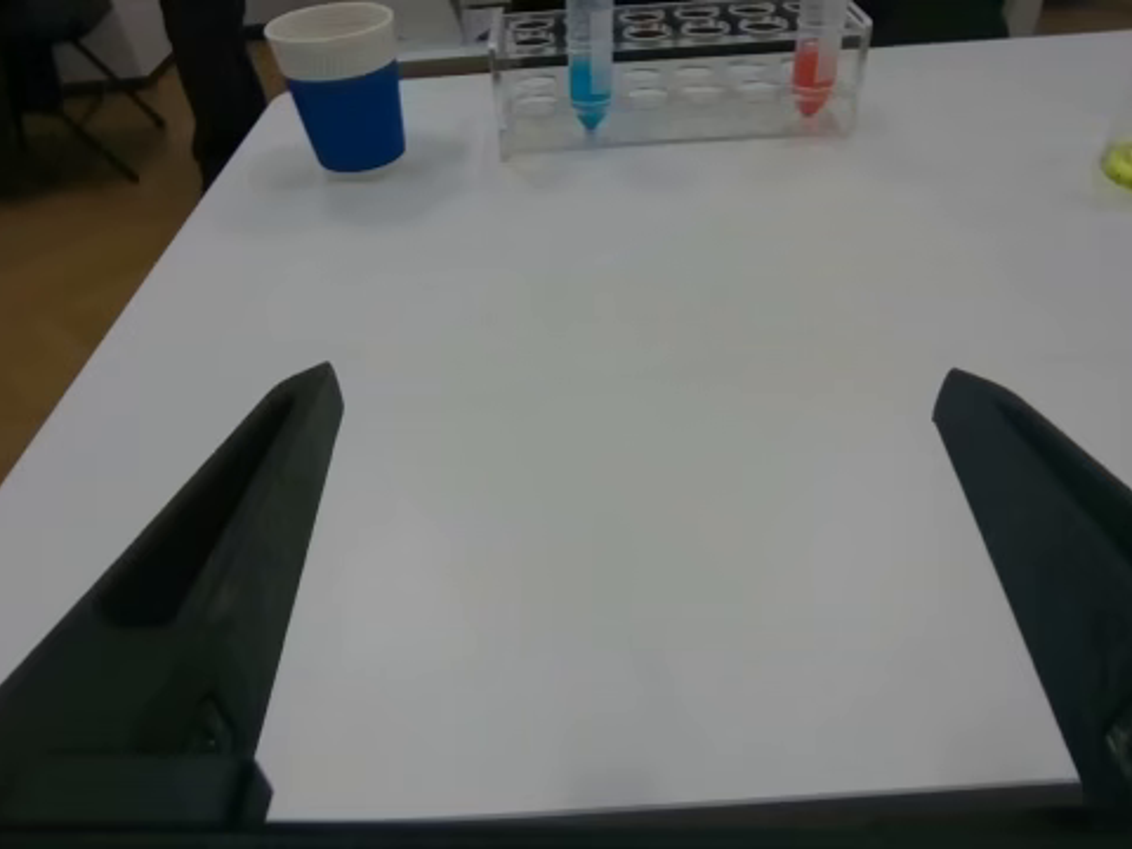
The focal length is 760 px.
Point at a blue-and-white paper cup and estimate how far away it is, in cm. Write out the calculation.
Pixel: (333, 43)
Edge pixels: (292, 93), (397, 84)
Span in the image = sqrt((397 - 292)^2 + (93 - 84)^2) = 105 px
Actual span ≈ 6.4 cm
Distance from the camera = focal length * actual span / span in the image = 760 * 6.4 / 105 = 46.3 cm
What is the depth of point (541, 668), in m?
0.242
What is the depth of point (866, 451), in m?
0.304
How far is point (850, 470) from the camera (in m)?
0.297
